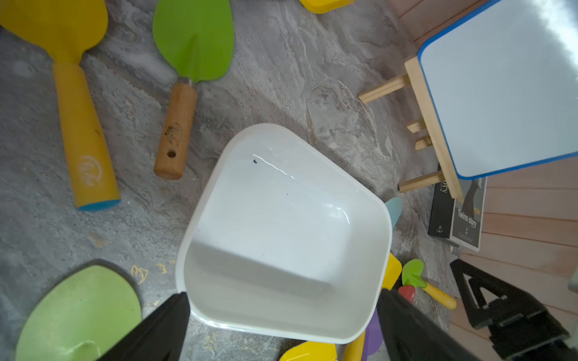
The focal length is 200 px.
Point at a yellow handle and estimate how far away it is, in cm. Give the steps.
Pixel: (95, 189)
Edges: (69, 64), (99, 209)
Apparent span = √((99 − 69)² + (209 − 64)²) = 148 px
Physical span ≈ 10.4 cm
Distance from the camera = focal length × physical span / apparent span = 200 × 10.4 / 148 = 14.1 cm
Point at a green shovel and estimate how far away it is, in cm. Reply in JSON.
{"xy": [193, 34], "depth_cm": 19.5}
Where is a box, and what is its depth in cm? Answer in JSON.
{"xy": [456, 214], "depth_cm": 43.3}
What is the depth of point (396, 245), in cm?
39.1
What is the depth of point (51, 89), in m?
0.153
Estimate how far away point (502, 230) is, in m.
0.540
